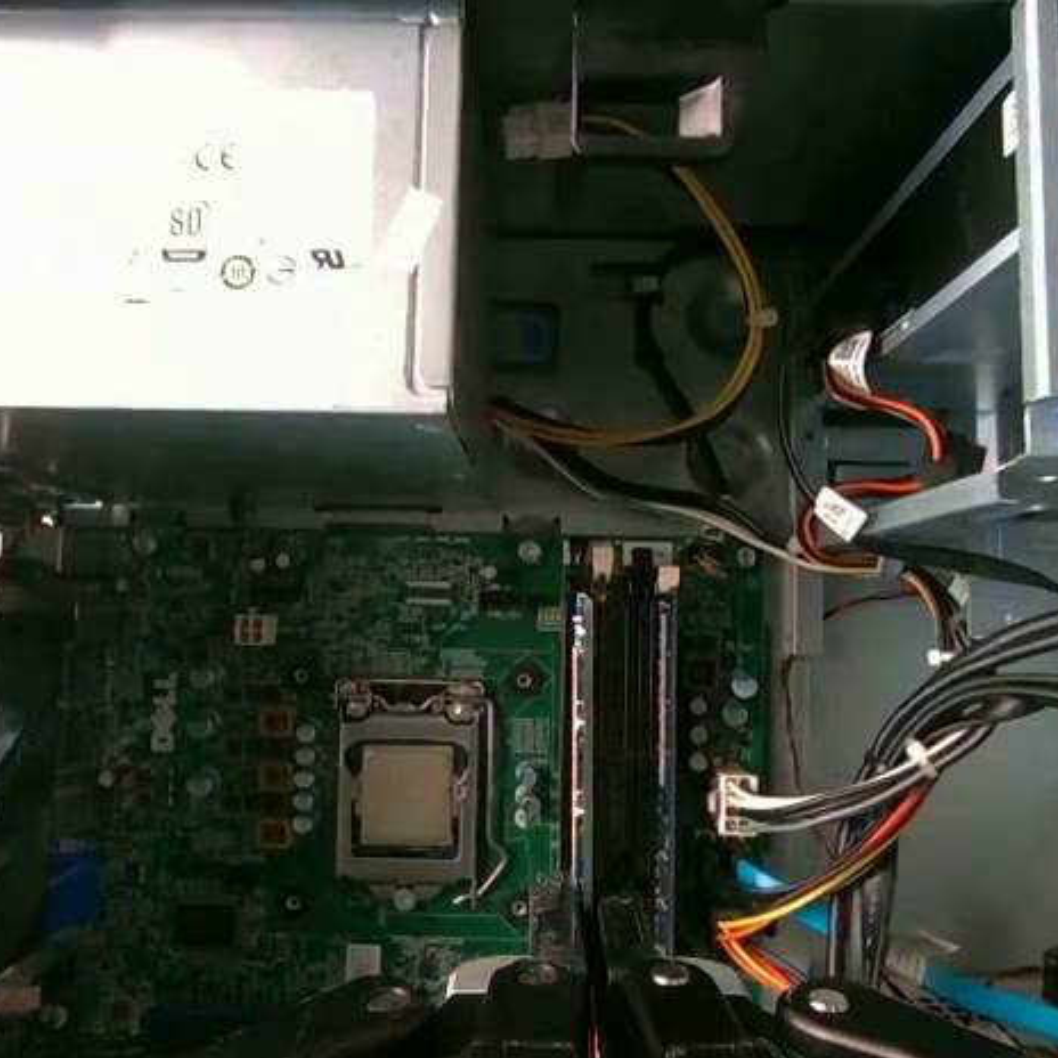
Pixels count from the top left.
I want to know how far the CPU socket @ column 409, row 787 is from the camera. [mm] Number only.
295
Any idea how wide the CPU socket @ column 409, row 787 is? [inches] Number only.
1.9
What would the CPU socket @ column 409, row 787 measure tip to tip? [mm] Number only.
67
